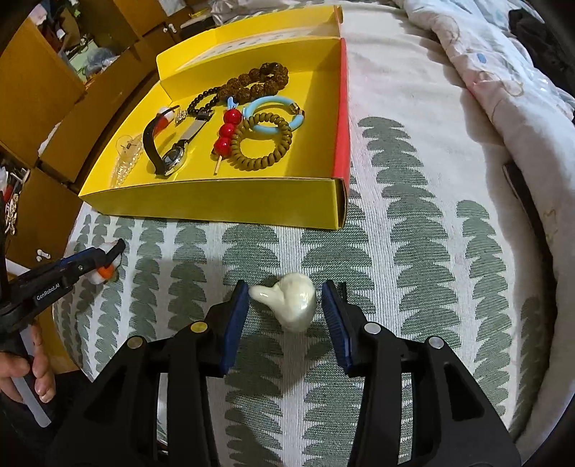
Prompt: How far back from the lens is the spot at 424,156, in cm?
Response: 16.4 centimetres or so.

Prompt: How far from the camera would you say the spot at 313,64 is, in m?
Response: It's about 0.249 metres away.

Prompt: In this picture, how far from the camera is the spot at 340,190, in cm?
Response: It's 11.5 centimetres away.

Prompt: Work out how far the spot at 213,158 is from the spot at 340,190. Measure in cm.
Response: Roughly 15.2 centimetres.

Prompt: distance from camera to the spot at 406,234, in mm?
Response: The camera is 143 millimetres from the spot at 406,234.

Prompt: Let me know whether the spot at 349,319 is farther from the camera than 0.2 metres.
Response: No

